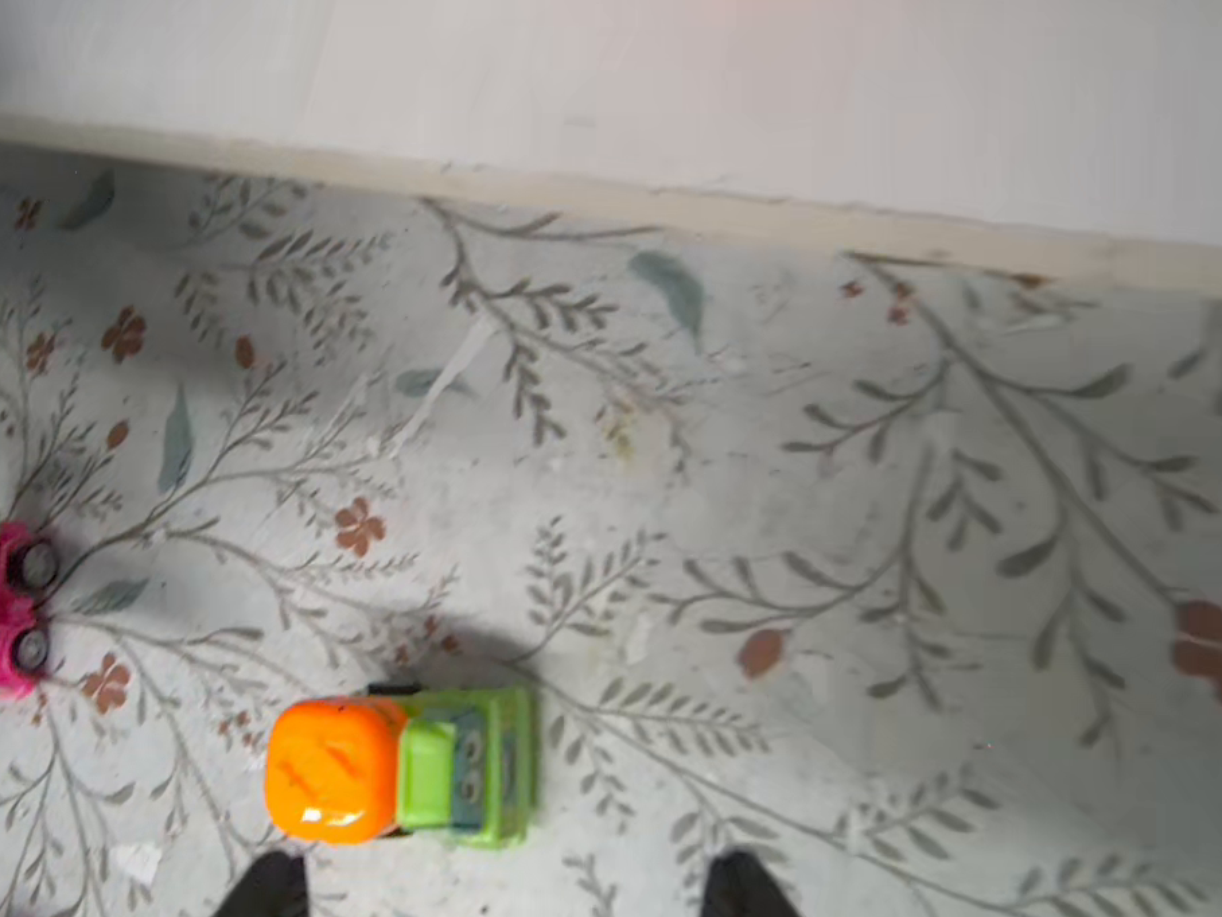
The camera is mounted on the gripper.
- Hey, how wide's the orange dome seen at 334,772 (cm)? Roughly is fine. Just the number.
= 3
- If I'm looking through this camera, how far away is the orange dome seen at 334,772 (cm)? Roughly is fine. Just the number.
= 18
